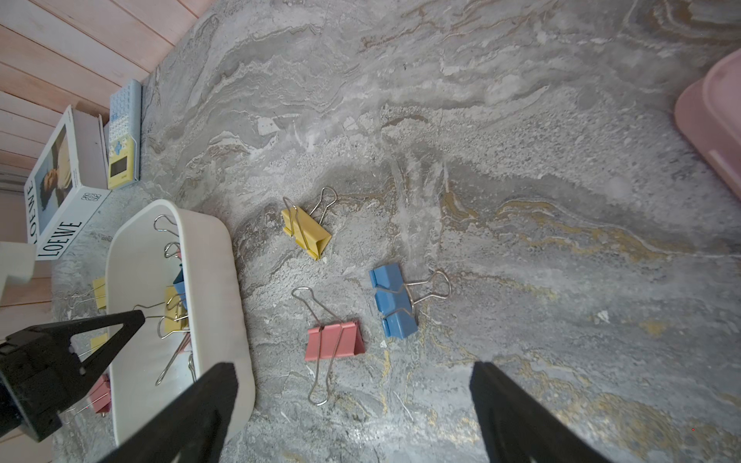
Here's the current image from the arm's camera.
Ignore everything else; how wide is the blue clip at (392,296) (m)? Answer in a sentence. -> My estimate is 0.027 meters.
What's the depth of the blue clip at (392,296) in this frame (m)? Tell me briefly. -> 0.195 meters.
Give me the range from the camera to the box. [m] Tell me briefly. -> Roughly 0.471 meters.
Give me the range from the camera to the pink clip at (351,346). [m] Tell me briefly. -> About 0.214 meters.
